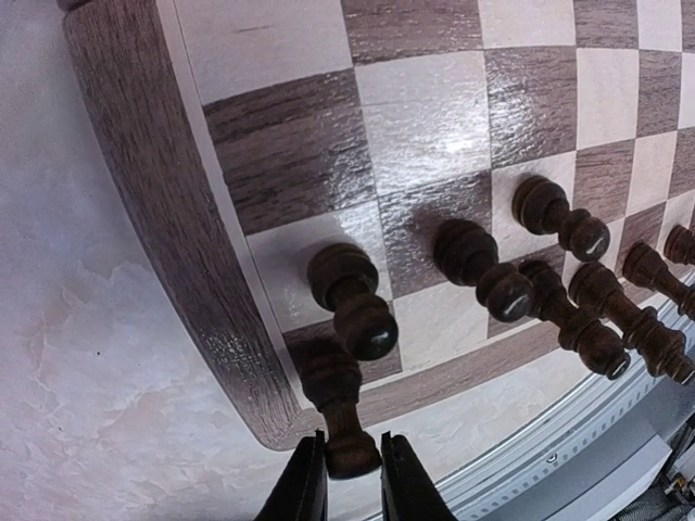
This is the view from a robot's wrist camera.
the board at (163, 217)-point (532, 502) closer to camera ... The board at (163, 217).
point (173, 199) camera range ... 74 millimeters.
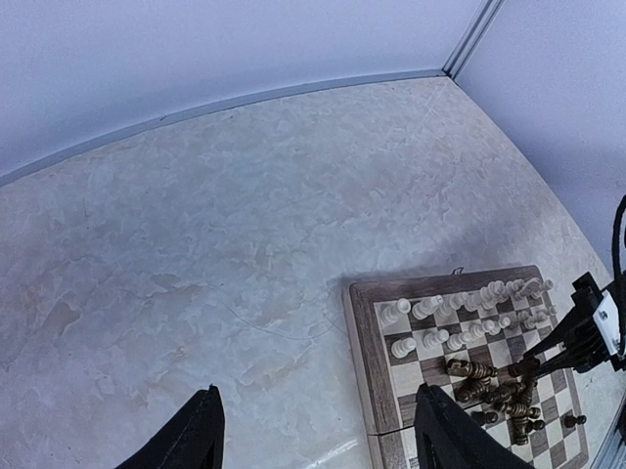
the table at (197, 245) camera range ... 330 millimeters.
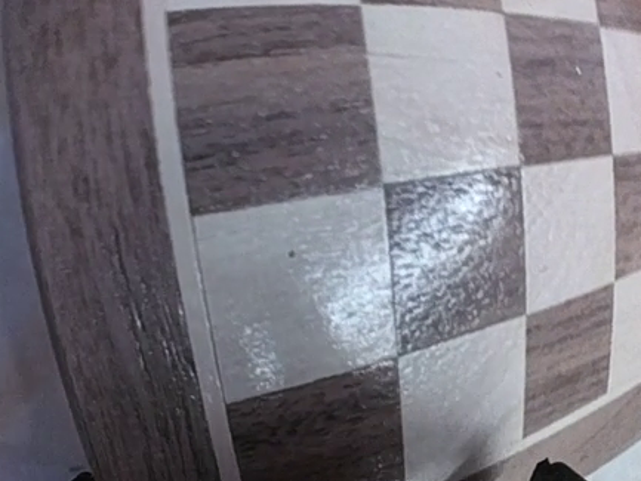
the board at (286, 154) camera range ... 78 millimeters.
